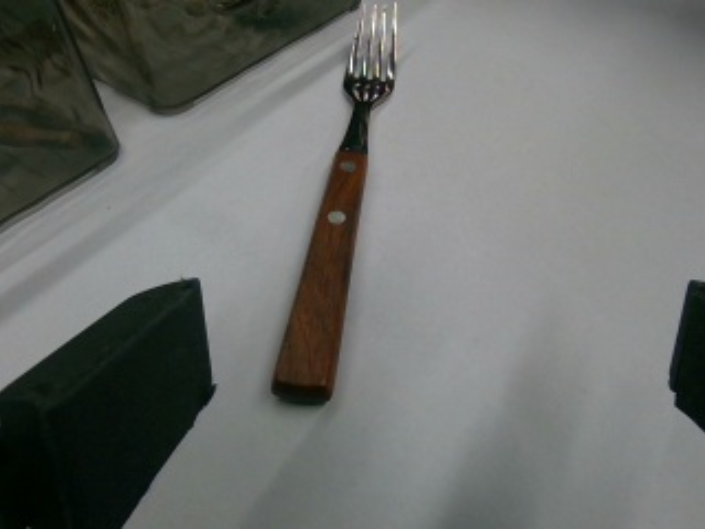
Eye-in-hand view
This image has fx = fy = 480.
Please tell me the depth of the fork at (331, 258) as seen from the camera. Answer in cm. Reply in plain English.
The z-distance from the camera to the fork at (331, 258) is 15.3 centimeters.
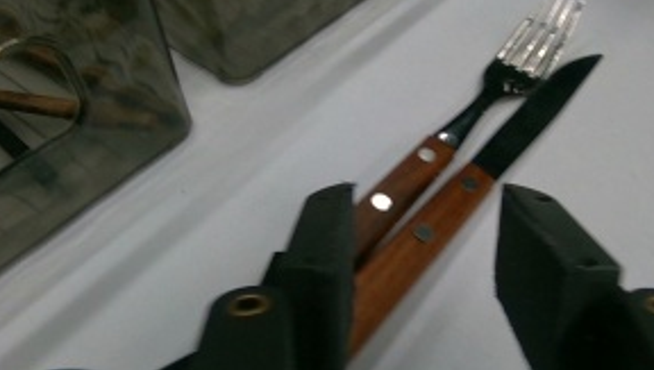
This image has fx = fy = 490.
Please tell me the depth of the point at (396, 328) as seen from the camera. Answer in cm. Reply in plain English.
The z-distance from the camera to the point at (396, 328) is 14.5 centimeters.
